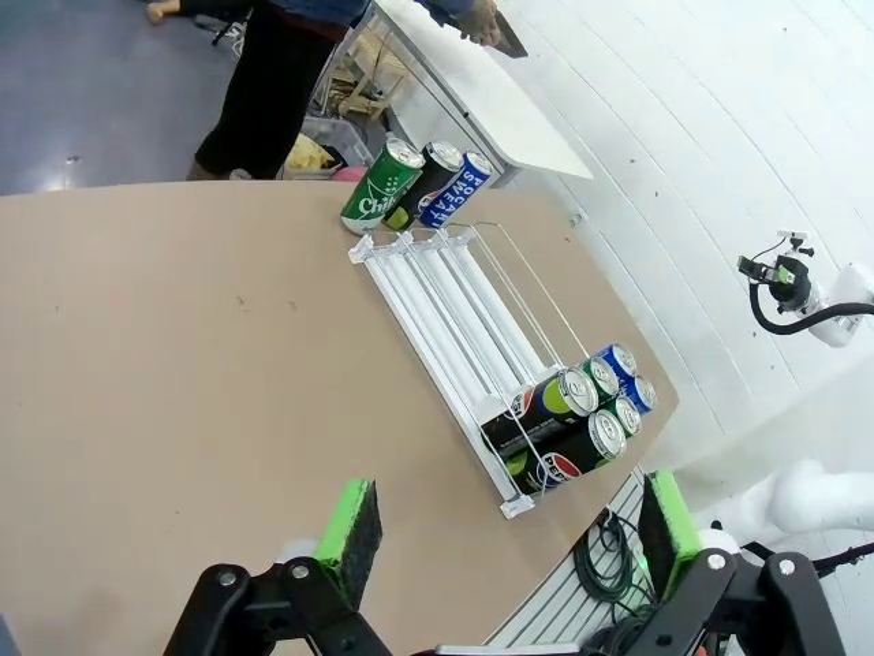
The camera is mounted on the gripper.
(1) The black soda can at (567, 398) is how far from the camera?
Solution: 19.1 in.
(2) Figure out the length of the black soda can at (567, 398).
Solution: 5.5 in.
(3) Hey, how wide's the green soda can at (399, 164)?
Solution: 2.0 in.
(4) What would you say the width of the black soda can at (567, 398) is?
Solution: 2.1 in.
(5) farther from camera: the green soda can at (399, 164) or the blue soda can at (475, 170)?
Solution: The blue soda can.
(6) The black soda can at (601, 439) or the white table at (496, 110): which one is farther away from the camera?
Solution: The white table.
